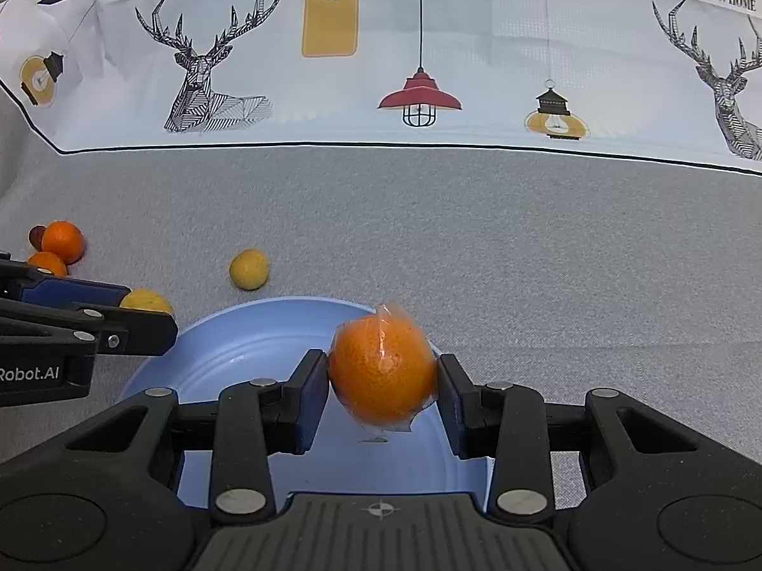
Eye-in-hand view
How about the plastic-wrapped orange at (381, 363), does it exceed 0.057 m across? True or false?
Answer: False
Say the depth of the blue plate at (260, 337).
Answer: Measured from the camera, the blue plate at (260, 337) is 0.276 m away.
Give me the range from the camera to the plastic-wrapped orange at (381, 363).
Answer: The distance from the camera to the plastic-wrapped orange at (381, 363) is 0.131 m.
